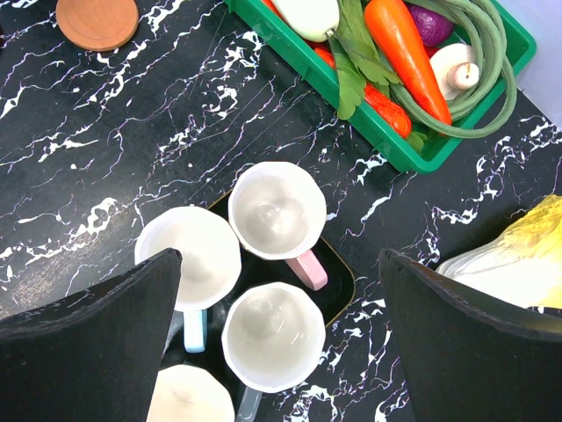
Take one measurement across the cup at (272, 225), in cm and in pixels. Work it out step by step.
Physical size ≈ 7.6 cm
Endpoints: (232, 226), (323, 225)
Size in the image = √((323 - 232)² + (226 - 225)²) = 91 px
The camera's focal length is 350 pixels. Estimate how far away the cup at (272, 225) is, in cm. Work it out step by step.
Distance = focal length × physical size / size in the image = 350 × 7.6 / 91 = 29.2 cm
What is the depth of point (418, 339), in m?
0.106
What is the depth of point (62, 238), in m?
0.364
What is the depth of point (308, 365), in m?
0.274
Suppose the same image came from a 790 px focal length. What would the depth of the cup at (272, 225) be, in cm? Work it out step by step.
Distance = focal length × physical size / size in the image = 790 × 7.6 / 91 = 66.0 cm
